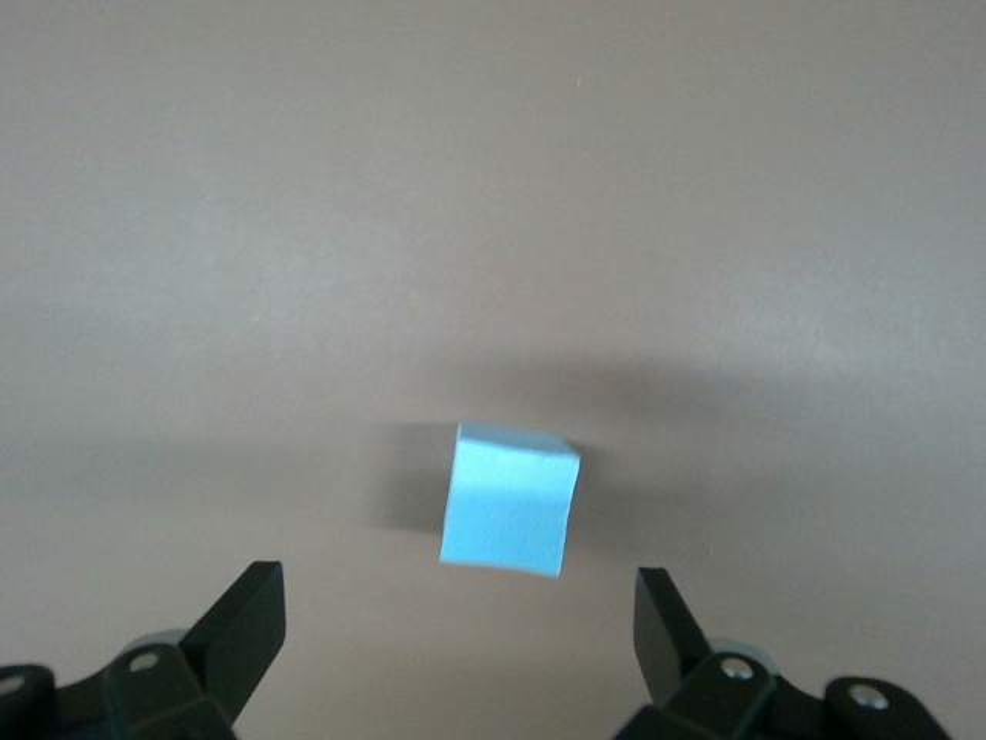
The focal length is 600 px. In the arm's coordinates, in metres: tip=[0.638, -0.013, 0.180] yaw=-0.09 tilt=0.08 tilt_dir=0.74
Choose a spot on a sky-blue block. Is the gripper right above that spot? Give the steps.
Sky-blue block: at (510, 498)
Going straight down, the gripper lands at: (463, 502)
Offset right in the image ≈ 0.022 m
Offset up in the image ≈ 0.001 m
Image right, in the arm's axes = (cos(yaw), sin(yaw)) = (cos(-0.09), sin(-0.09)) = (0.996, -0.090)
Image up, in the arm's axes = (-sin(yaw), cos(yaw)) = (0.090, 0.996)
Move = offset right * image right + offset up * image up = 0.022 * (0.996, -0.090) + 0.001 * (0.090, 0.996) = (0.022, -0.001) m
Goal = tip + move = (0.638, -0.013) + (0.022, -0.001) = (0.660, -0.014) m
Distance to move = sqrt(0.022^2 + (-0.001)^2) = 0.022 m
Lined up (within 0.02 m)? 0.022 >= 0.02, so no
